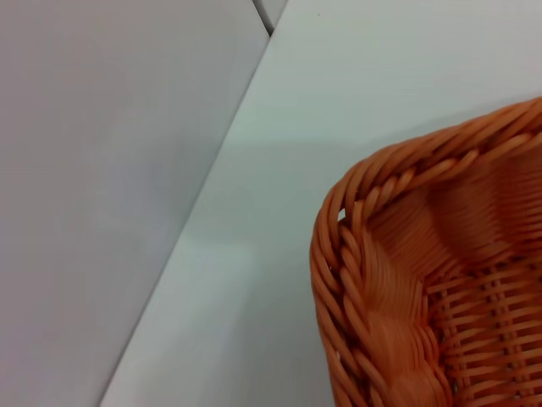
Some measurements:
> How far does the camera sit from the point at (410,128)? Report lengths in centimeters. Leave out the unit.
28.1
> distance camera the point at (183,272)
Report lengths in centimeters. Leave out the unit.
30.3
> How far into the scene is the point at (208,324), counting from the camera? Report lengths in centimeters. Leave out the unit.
29.1
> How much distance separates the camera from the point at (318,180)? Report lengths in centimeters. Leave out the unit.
29.1
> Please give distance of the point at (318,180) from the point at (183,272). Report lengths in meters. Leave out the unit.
0.095
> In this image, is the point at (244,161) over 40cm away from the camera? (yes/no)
No.
